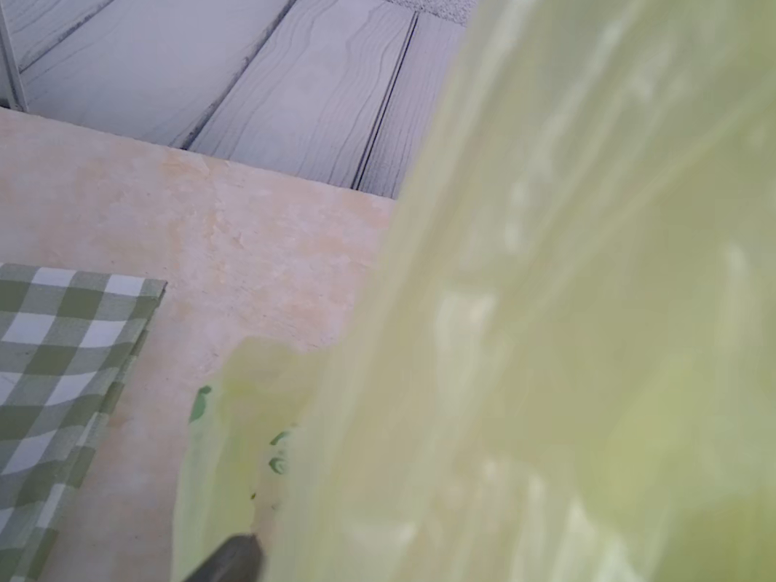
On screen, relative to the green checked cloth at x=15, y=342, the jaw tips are lower.
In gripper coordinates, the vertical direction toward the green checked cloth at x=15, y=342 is down.
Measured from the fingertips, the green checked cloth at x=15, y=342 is 396 mm away.
